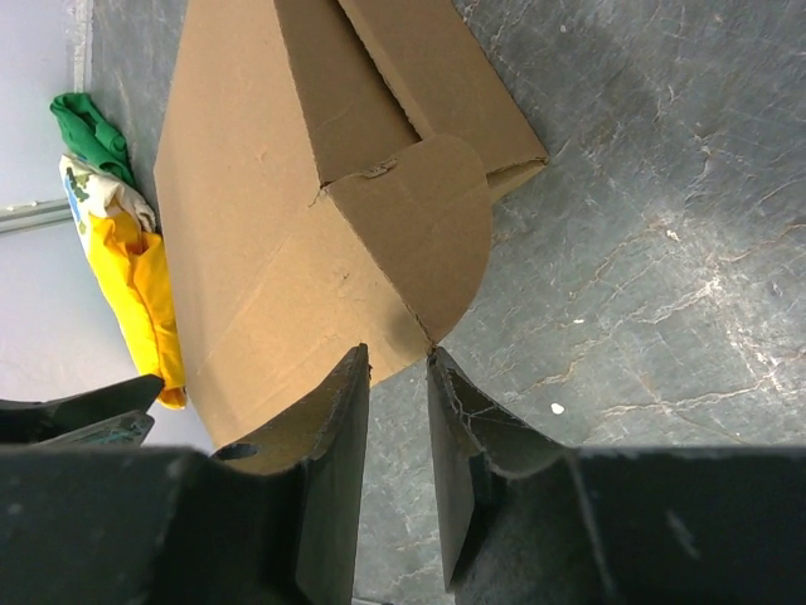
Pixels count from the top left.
How far forward of the tool tip is the cardboard located at (x=345, y=135), along the tool axis (centimetres)?
=> 6.1 centimetres
Tell me the sideways distance I'd have to cover to line up with the cardboard located at (x=345, y=135). Use centimetres.
=> 1.6 centimetres to the left
